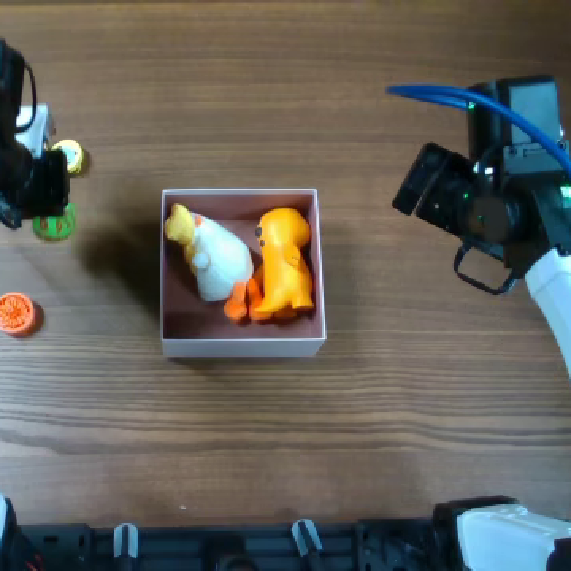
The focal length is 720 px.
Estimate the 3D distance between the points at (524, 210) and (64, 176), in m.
0.464
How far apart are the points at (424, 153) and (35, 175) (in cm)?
38.5
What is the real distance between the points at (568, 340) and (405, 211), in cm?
24.6
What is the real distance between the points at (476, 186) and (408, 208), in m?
0.086
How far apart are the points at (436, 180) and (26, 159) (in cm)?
39.5
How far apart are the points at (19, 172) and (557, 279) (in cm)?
49.2
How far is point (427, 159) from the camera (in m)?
0.673
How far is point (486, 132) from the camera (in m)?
0.551
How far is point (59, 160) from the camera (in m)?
0.774
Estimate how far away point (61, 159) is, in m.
0.775
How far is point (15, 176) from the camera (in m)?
0.714
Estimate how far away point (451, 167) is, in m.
0.652
